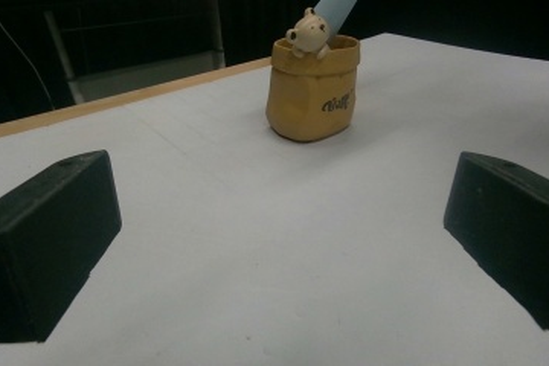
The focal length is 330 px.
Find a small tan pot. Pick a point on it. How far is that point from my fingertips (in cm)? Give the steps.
Where the fingertips would meet: at (280, 169), depth: about 10.8 cm
Small tan pot: at (311, 98), depth: about 27.4 cm
Ahead = object depth - fingertip depth = 27.4 - 10.8 = 16.6 cm
Right of the fingertips: about 3.3 cm
Down from the fingertips: about -6.6 cm
Straight-line distance = sqrt(ahead^2 + right^2 + down^2) = sqrt(16.6^2 + 3.3^2 + (-6.6)^2) = 18.2 cm
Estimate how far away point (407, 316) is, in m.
0.157
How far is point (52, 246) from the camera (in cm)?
6.3
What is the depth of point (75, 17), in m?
1.392
